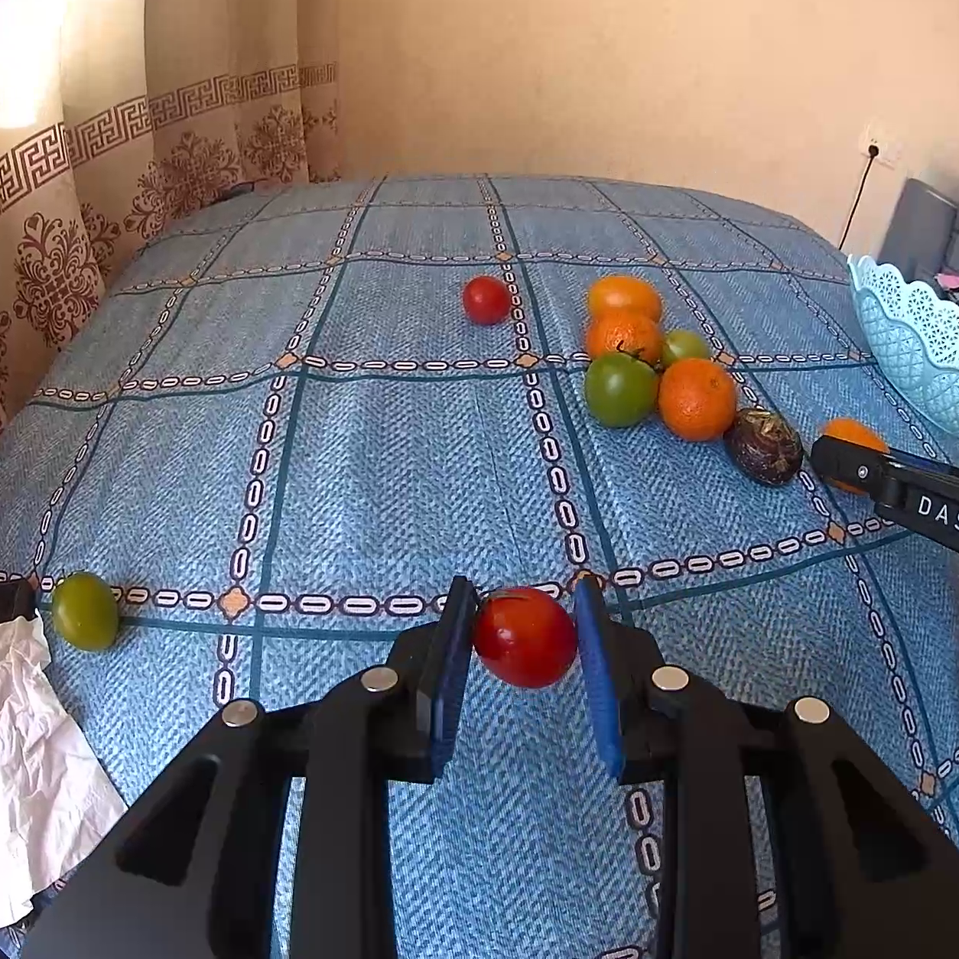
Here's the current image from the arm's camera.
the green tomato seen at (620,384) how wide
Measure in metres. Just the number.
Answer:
0.033
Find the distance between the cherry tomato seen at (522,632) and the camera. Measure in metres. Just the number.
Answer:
0.105
